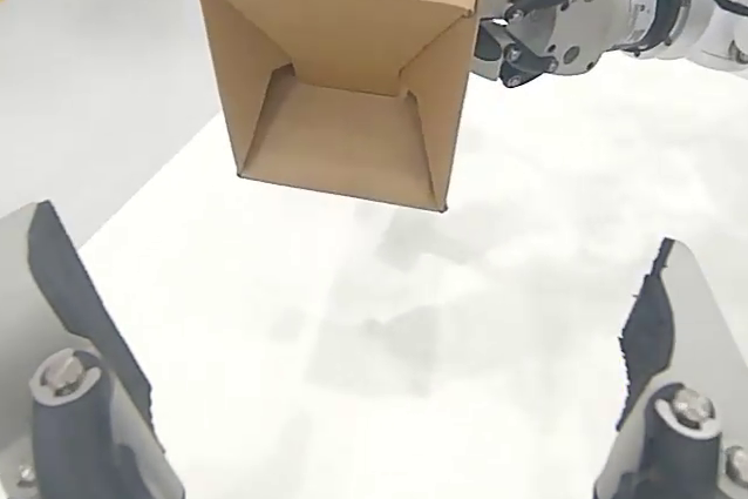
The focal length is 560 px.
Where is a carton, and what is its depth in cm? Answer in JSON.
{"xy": [337, 6], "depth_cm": 16.1}
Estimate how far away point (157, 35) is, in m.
1.674
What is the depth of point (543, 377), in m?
0.408
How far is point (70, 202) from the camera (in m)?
1.251
